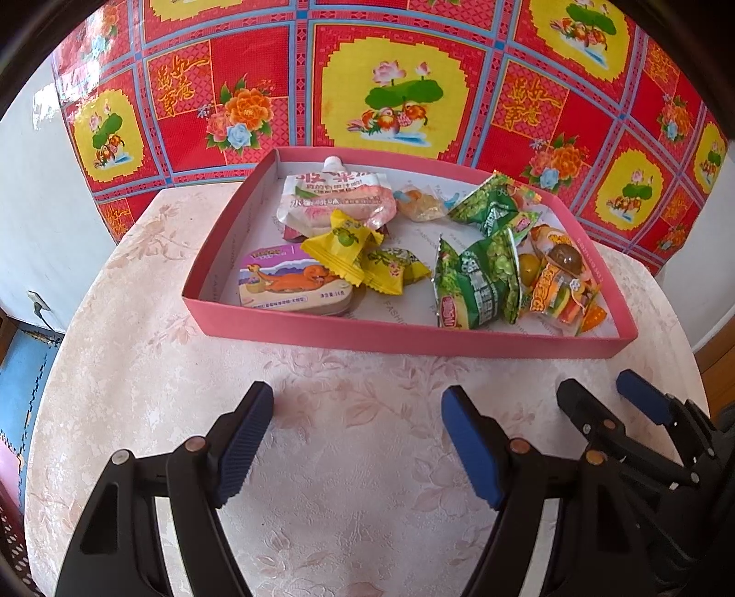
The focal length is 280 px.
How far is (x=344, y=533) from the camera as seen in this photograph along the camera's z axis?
87mm

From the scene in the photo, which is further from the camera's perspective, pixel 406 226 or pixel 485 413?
pixel 406 226

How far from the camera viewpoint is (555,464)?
2.40 inches

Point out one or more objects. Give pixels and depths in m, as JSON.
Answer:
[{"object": "lid", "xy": [294, 283], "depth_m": 0.136}, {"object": "white spouted pouch", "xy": [338, 200], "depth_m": 0.156}, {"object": "shallow pink box", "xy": [414, 332], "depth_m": 0.116}]

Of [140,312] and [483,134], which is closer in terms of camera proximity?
[140,312]

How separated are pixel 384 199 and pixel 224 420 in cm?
14.0

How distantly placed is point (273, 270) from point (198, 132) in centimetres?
17.5

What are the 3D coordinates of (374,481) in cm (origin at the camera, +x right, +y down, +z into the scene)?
(0.8, 7.0, 10.2)

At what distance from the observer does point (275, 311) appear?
4.35 inches

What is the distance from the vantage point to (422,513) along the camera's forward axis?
9.4cm

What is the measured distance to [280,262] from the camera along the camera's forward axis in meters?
0.142

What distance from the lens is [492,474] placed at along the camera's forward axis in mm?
62

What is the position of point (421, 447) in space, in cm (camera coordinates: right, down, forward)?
(2.9, 5.9, 11.2)

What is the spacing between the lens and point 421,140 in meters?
0.198

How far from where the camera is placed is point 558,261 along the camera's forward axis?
151 millimetres

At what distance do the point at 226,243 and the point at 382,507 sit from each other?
0.159 m

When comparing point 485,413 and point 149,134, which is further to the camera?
point 149,134

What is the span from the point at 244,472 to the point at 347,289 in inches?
3.70
